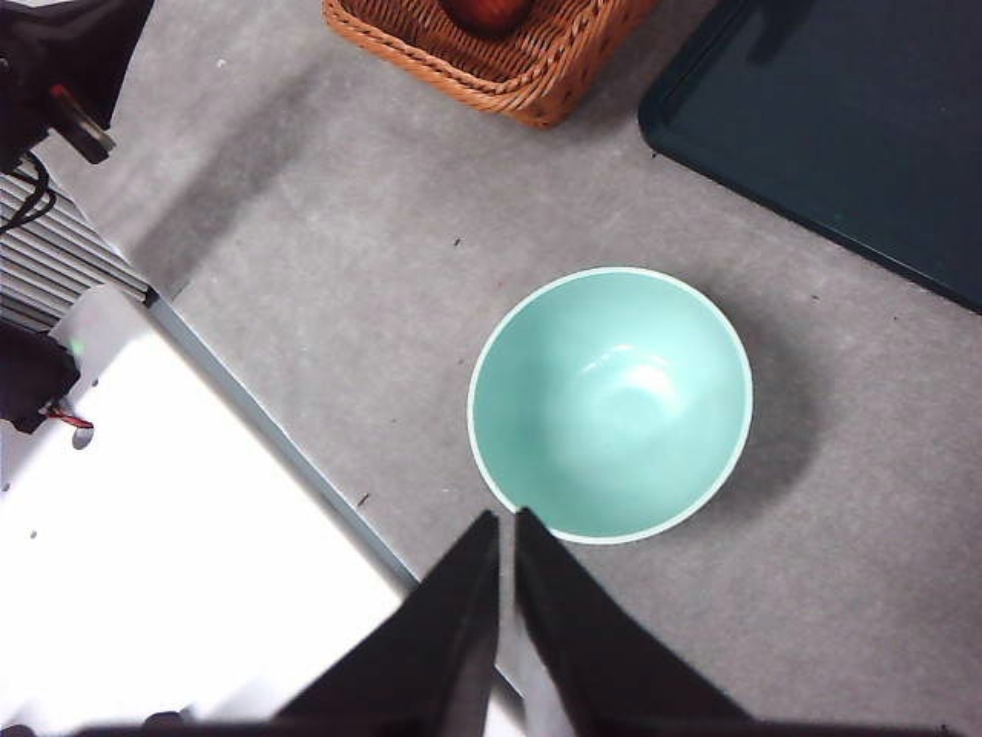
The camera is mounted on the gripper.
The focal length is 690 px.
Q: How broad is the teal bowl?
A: ~4.5 inches
